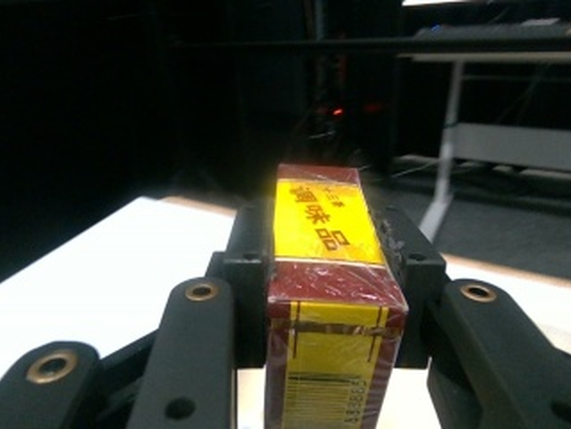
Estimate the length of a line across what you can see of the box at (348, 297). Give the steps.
Real size ≈ 2.5 cm
Edges: (268, 296), (403, 299)
Size in the image = sqrt((403 - 268)^2 + (299 - 296)^2) = 135 px
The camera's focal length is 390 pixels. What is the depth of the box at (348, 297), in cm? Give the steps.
Distance = focal length * real size / size in the image = 390 * 2.5 / 135 = 7.2 cm
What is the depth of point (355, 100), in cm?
220.6
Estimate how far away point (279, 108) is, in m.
1.641
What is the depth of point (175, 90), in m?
1.481
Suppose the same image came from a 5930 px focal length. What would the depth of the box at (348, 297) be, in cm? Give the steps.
Distance = focal length * real size / size in the image = 5930 * 2.5 / 135 = 109.8 cm
